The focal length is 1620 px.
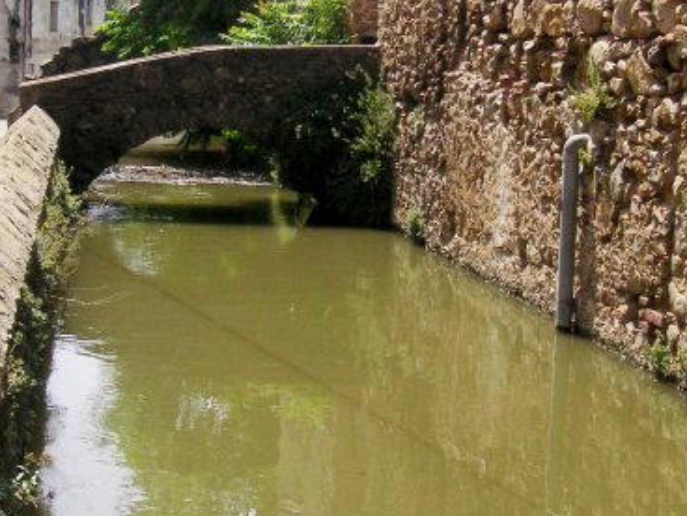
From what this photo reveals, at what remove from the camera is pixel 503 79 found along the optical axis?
539 inches

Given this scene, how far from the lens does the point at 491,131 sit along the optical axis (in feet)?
46.1

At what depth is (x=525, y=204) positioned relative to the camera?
1315 cm

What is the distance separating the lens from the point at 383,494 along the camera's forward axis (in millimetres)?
7986

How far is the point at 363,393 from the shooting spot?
10214mm

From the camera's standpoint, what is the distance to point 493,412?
9756mm

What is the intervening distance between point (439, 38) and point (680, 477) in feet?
28.0

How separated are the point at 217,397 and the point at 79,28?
4500cm

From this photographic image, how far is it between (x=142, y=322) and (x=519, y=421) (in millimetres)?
3995

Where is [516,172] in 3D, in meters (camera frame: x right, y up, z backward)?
(1.41, 0.70, -13.37)

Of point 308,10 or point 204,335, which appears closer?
point 204,335

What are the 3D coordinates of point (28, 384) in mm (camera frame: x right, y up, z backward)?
(-1506, -604, -7742)

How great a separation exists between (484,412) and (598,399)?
28.1 inches

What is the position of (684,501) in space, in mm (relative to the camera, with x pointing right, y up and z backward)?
(1612, -1153, -7819)

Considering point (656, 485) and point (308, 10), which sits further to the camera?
point (308, 10)

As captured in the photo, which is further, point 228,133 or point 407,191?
point 228,133

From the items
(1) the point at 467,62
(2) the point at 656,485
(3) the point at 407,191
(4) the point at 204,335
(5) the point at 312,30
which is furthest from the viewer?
(5) the point at 312,30

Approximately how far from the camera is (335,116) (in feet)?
63.5

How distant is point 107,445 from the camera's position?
343 inches

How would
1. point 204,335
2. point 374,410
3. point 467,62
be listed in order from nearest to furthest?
point 374,410 < point 204,335 < point 467,62

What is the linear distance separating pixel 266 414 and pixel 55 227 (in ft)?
15.2

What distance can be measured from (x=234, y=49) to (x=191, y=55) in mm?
529

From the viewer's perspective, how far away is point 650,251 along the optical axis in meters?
10.3
